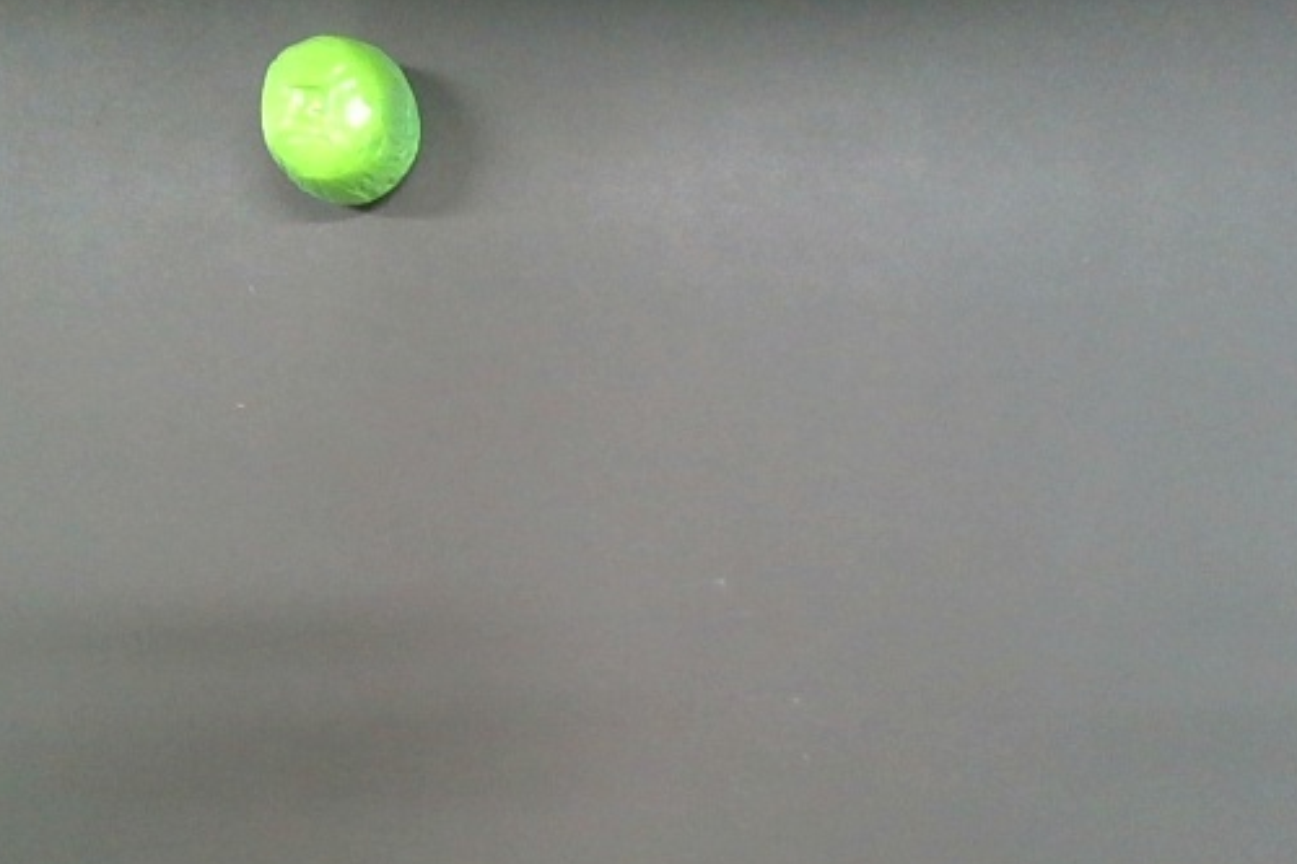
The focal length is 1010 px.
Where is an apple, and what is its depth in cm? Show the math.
Pixel: (343, 120)
Edge pixels: (341, 37), (341, 206)
Apparent size = 206 - 37 = 169 px
True size ≈ 7.6 cm
Distance = focal length × true size / apparent size = 1010 × 7.6 / 169 = 45.4 cm
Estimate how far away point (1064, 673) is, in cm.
58.6
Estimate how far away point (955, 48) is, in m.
0.51
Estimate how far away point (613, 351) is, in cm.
55.0
